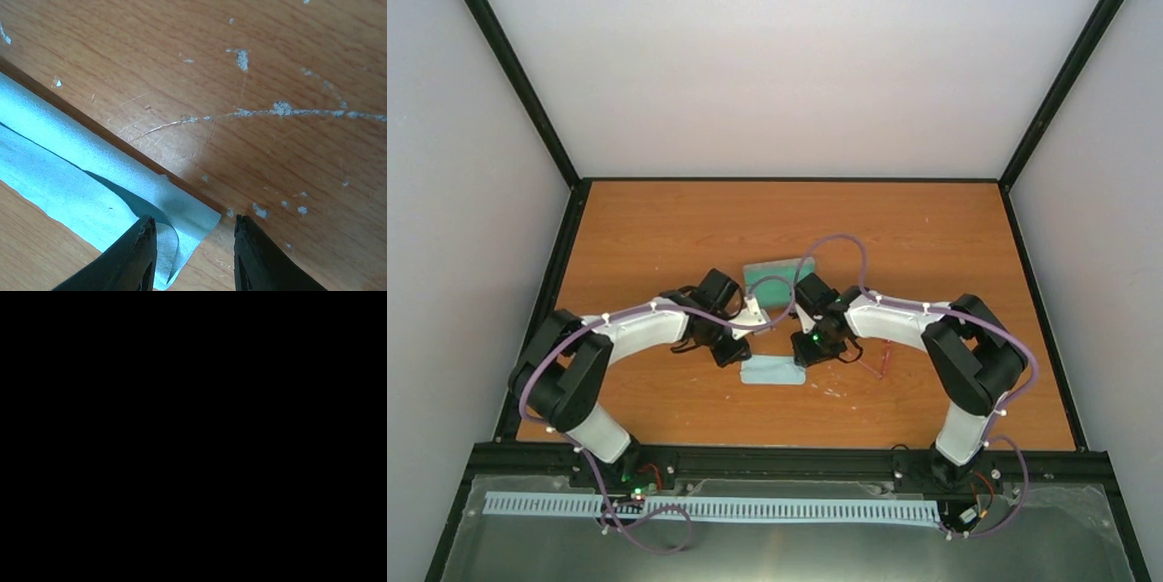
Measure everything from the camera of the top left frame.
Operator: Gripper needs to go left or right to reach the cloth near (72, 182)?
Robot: left
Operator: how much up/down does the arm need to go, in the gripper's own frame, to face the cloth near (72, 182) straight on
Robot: 0.7 centimetres up
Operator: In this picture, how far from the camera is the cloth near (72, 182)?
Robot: 11.0 centimetres
